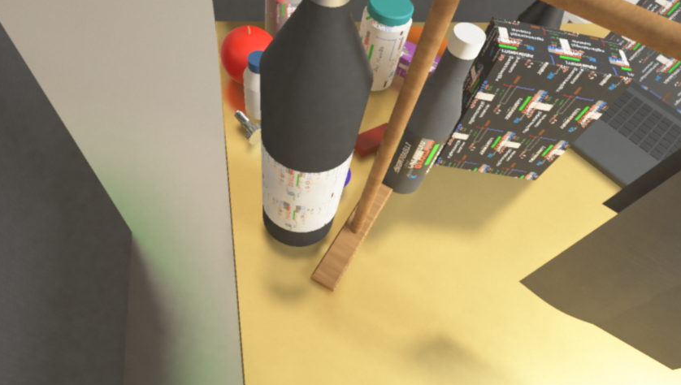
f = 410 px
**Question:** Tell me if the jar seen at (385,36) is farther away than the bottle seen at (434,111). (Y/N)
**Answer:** Y

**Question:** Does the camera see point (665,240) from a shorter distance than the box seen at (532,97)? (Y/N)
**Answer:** Y

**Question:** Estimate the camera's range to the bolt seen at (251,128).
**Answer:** 21.0 inches

